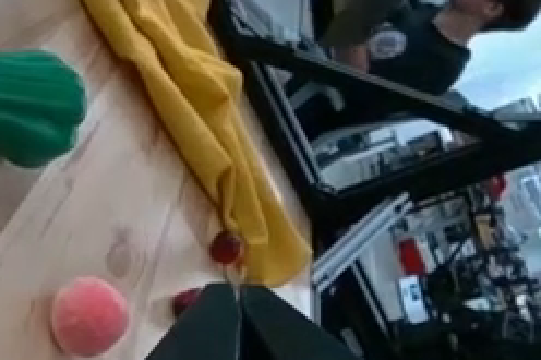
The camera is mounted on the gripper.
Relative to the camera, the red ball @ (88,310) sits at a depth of 30.2 cm.
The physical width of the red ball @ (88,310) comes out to 3.3 cm.
